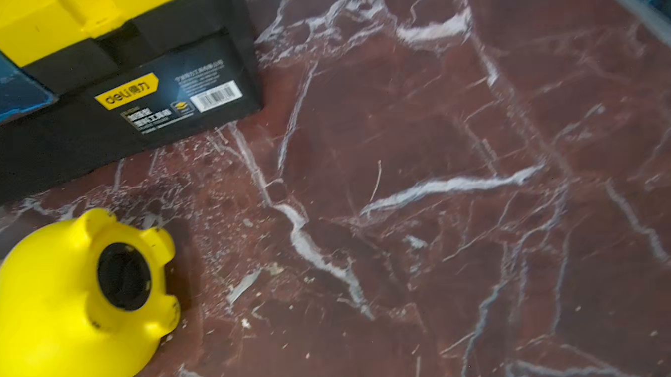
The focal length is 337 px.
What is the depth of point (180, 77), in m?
0.271
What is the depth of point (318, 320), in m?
0.241
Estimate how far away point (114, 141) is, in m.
0.323
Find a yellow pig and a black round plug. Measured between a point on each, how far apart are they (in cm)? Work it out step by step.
Yellow pig: pixel (58, 316), depth ≈ 19.1 cm
Black round plug: pixel (122, 277), depth ≈ 22.7 cm
Difference in the image plane ≈ 2.2 cm
Depth difference = 22.7 − 19.1 = 3.6 cm
Straight-line distance = √(difference in the image plane² + depth difference²) = √(2.2² + 3.6²) = 4.2 cm
